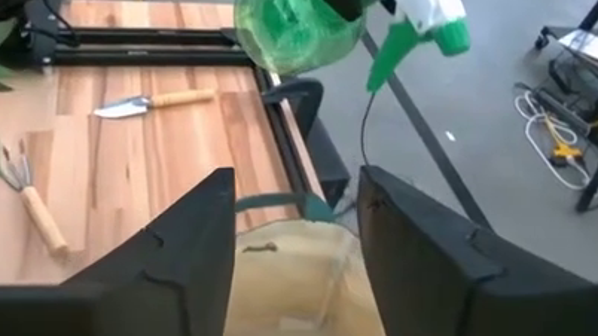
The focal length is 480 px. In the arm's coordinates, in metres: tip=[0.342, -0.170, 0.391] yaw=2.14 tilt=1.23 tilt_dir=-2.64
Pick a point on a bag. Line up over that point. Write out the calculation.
Bag: pixel (304, 318)
Going straight down, the gripper lands: below the image
Error right in the image ≈ 0.104 m
Error up in the image ≈ 0.141 m
Image right, in the arm's axes = (cos(yaw), sin(yaw)) = (cos(2.14), sin(2.14)) = (-0.539, 0.842)
Image up, in the arm's axes = (-sin(yaw), cos(yaw)) = (-0.842, -0.539)
Move = error right × image right + error up × image up = 0.104 × (-0.539, 0.842) + 0.141 × (-0.842, -0.539) = (-0.175, 0.012) m
New position = tip + move = (0.342, -0.170) + (-0.175, 0.012) = (0.167, -0.158) m
Length of the move = √((-0.175)² + 0.012²) = 0.175 m
Already lined up (within 0.02 m)? 0.175 ≥ 0.02, so no
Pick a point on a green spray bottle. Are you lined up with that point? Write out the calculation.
Green spray bottle: pixel (296, 36)
Going straight down, the gripper lands: below the image
Error right in the image ≈ 0.033 m
Error up in the image ≈ 0.201 m
Image right, in the arm's axes = (cos(yaw), sin(yaw)) = (cos(2.14), sin(2.14)) = (-0.539, 0.842)
Image up, in the arm's axes = (-sin(yaw), cos(yaw)) = (-0.842, -0.539)
Move = error right × image right + error up × image up = 0.033 × (-0.539, 0.842) + 0.201 × (-0.842, -0.539) = (-0.187, -0.081) m
New position = tip + move = (0.342, -0.170) + (-0.187, -0.081) = (0.155, -0.251) m
Length of the move = √((-0.187)² + (-0.081)²) = 0.204 m
Lined up (within 0.02 m)? 0.204 ≥ 0.02, so no
